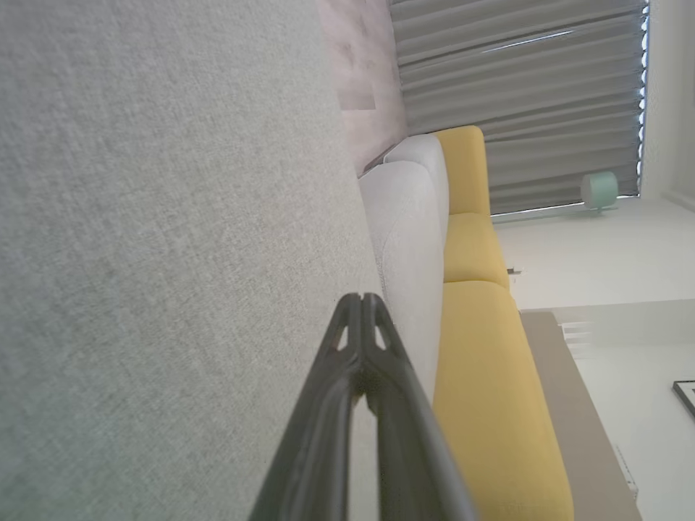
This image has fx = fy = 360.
Do you think the surface at [689, 79] or the surface at [615, 500] is closer to the camera?
the surface at [615, 500]
How much larger is the depth of the surface at [575, 174] than that of the surface at [499, 349] (m)? No need to be exact.
2.1 m
which one is more distant the surface at [455, 382] or the surface at [531, 77]
the surface at [531, 77]
What's the camera's distance to the surface at [551, 128] (m)? No need to be exact.
3.2 m
